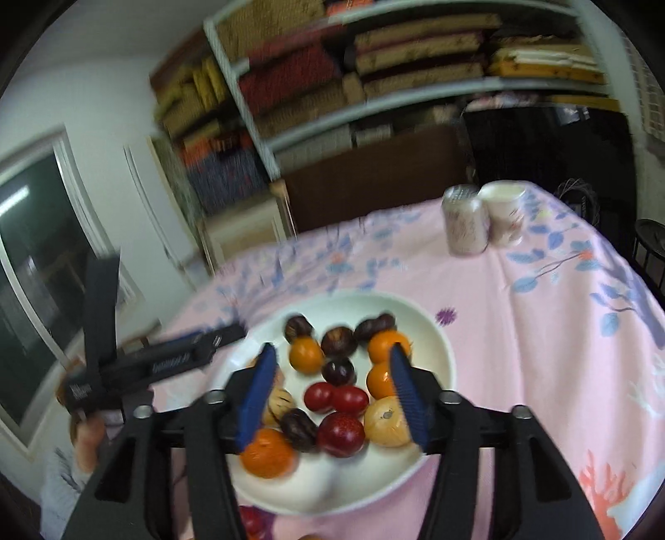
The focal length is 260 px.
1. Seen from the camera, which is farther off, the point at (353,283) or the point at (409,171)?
the point at (409,171)
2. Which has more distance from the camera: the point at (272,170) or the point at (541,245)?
the point at (272,170)
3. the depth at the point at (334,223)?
119.3 centimeters
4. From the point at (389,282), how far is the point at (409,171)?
81.7 centimeters
